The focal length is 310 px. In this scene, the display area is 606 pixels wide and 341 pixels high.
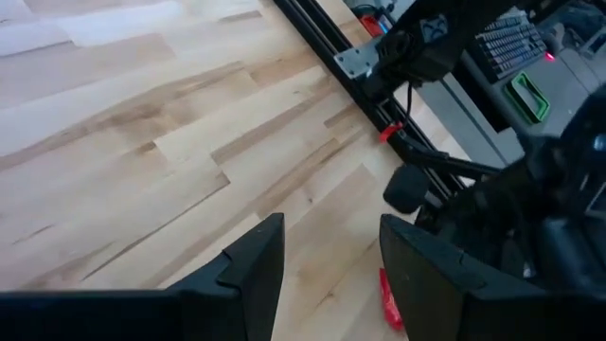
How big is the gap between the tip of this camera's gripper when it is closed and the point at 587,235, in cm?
24.6

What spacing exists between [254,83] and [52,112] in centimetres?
23.7

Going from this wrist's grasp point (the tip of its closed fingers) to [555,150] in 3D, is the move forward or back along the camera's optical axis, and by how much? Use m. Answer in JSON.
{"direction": "forward", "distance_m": 0.149}

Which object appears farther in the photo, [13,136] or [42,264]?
[13,136]

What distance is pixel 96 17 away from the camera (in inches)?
14.35

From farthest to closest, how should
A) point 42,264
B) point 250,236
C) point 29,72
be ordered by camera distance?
1. point 29,72
2. point 42,264
3. point 250,236

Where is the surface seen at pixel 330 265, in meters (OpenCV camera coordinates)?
(0.032, 0.116, 0.385)

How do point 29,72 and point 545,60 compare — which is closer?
point 29,72

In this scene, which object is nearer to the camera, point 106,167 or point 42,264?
point 42,264

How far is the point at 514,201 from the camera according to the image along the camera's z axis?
0.28m

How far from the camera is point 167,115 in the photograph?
0.36 meters

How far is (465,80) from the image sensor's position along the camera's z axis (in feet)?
2.37

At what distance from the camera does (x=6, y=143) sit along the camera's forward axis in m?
0.28

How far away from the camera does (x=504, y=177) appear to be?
0.30m

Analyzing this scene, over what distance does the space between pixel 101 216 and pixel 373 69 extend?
43.1 cm

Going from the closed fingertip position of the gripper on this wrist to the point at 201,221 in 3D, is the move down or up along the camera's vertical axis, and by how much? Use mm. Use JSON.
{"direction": "down", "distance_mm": 33}

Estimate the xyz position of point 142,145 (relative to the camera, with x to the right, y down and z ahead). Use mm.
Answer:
(-178, -30, 332)

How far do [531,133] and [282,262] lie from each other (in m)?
0.79

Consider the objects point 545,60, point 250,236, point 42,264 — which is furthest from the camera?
point 545,60

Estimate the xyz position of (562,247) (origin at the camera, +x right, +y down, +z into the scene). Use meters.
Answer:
(0.203, 0.059, 0.239)

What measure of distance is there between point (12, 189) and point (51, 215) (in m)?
0.04

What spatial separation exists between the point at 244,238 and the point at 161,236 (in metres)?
0.26

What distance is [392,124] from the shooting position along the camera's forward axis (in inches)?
20.19

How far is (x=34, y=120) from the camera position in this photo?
0.29 meters

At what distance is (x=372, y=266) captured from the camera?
41.5 cm

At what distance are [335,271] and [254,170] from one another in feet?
0.54

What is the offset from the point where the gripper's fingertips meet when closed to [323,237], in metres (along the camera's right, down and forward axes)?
(0.013, 0.064, 0.287)
